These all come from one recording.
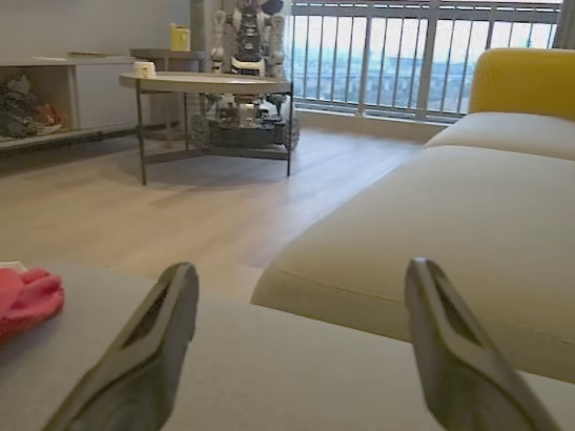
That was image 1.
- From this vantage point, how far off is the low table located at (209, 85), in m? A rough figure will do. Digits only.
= 2.2
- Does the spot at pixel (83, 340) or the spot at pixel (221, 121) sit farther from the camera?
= spot at pixel (221, 121)
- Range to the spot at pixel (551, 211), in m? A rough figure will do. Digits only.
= 0.9
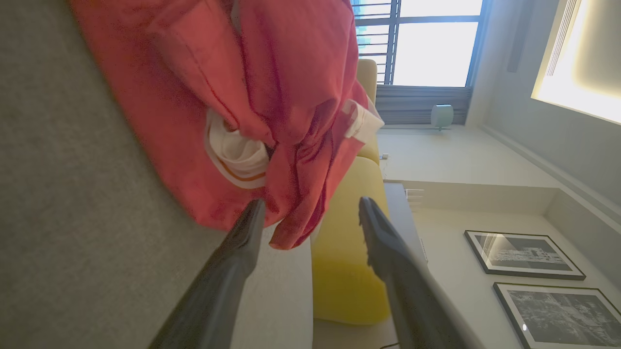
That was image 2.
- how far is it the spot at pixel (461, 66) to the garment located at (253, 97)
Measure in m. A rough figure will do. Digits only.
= 4.3
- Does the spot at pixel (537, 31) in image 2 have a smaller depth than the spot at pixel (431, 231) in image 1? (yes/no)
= no
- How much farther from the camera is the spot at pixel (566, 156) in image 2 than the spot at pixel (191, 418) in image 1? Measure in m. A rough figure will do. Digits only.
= 1.8
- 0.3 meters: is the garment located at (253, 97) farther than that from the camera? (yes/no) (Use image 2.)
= no
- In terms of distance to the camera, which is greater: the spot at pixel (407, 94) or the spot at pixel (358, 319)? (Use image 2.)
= spot at pixel (407, 94)
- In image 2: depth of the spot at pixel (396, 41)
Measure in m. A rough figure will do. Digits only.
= 3.4
